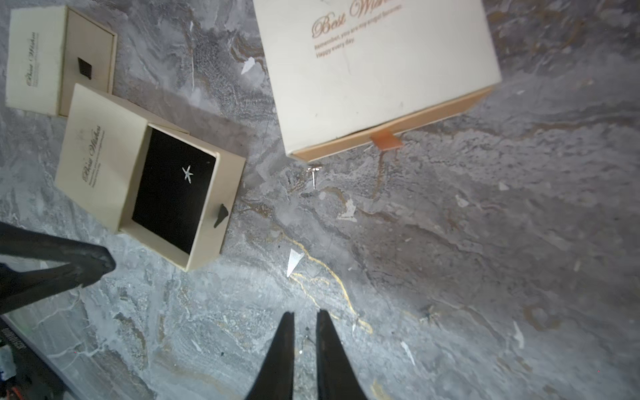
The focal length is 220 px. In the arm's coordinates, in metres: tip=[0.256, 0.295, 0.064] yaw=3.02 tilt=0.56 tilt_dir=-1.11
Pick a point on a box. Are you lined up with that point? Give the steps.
Box: pixel (156, 182)
Spot straight below the gripper: (335, 281)
Offset right in the picture ≈ -0.126 m
Offset up in the picture ≈ 0.059 m
Picture right, in the arm's axes = (cos(yaw), sin(yaw)) = (cos(3.02), sin(3.02)) = (-0.993, 0.121)
Picture up, in the arm's axes = (-sin(yaw), cos(yaw)) = (-0.121, -0.993)
Move = offset right * picture right + offset up * picture up = -0.126 * (-0.993, 0.121) + 0.059 * (-0.121, -0.993) = (0.118, -0.074) m
Goal = tip + move = (0.256, 0.295) + (0.118, -0.074) = (0.374, 0.221) m
Distance to move = sqrt(0.118^2 + (-0.074)^2) = 0.139 m
Lined up (within 0.02 m)? 0.139 >= 0.02, so no
